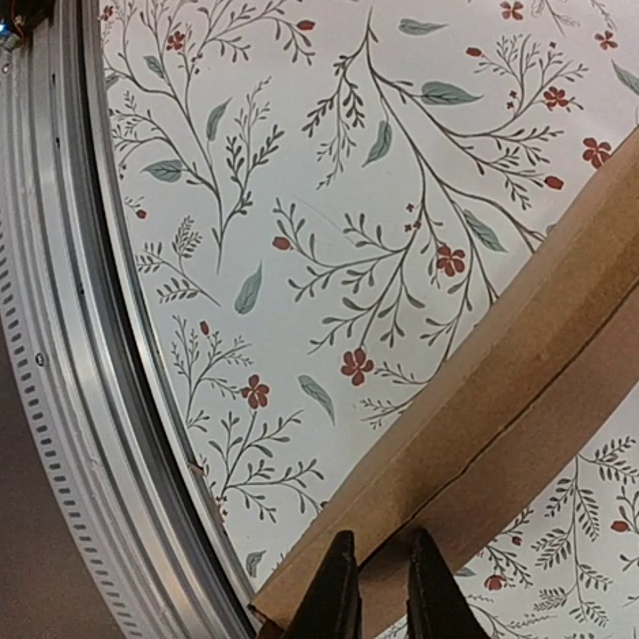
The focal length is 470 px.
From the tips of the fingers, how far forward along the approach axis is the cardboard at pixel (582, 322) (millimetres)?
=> 21 mm
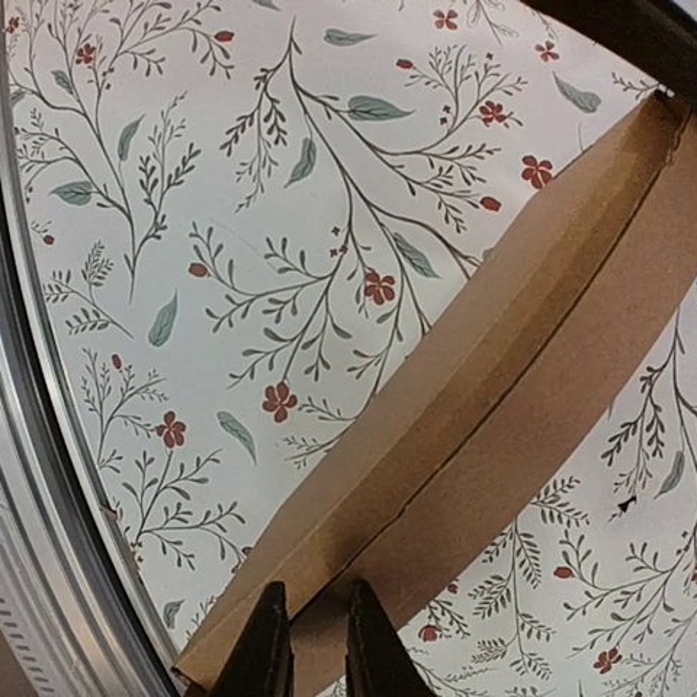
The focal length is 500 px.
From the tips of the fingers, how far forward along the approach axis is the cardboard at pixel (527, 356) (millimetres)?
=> 20 mm
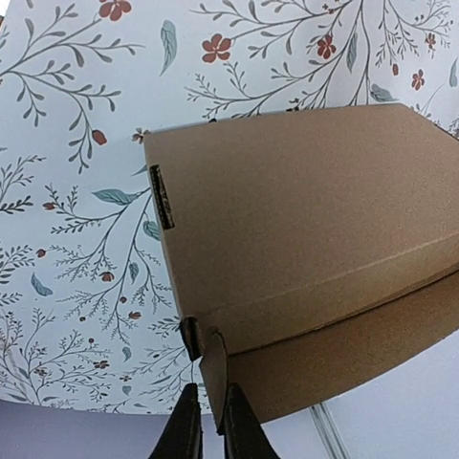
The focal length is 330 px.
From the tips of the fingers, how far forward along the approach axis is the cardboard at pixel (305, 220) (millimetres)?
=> 56 mm
